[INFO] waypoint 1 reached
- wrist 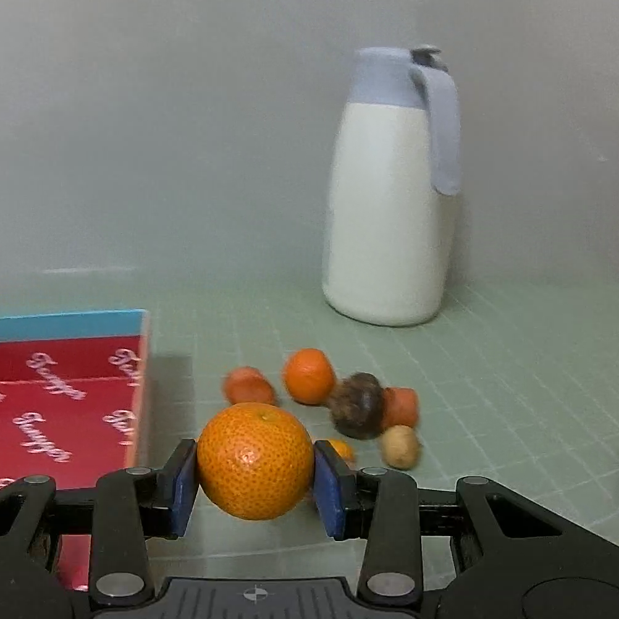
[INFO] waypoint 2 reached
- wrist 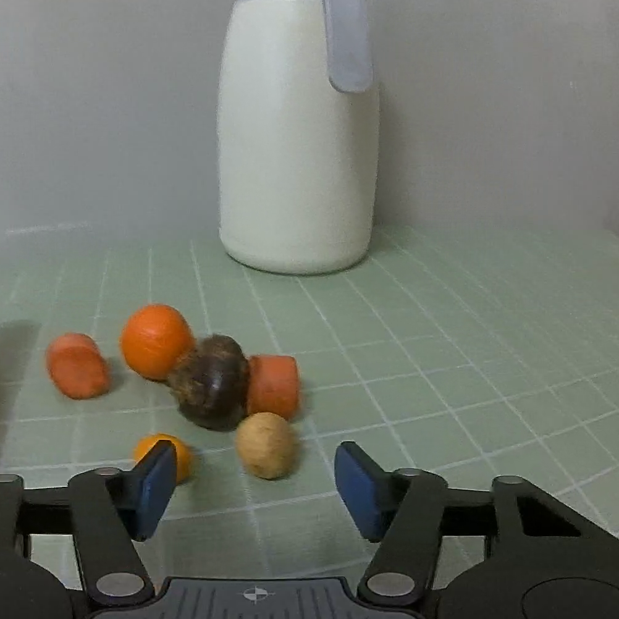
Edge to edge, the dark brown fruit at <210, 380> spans 3.4 centimetres.
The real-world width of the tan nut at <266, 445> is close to 2.7 centimetres.
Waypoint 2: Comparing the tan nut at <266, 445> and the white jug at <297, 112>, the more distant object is the white jug.
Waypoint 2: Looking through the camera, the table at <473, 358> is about 25.6 centimetres away.
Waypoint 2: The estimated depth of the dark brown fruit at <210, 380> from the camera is 19.5 centimetres.
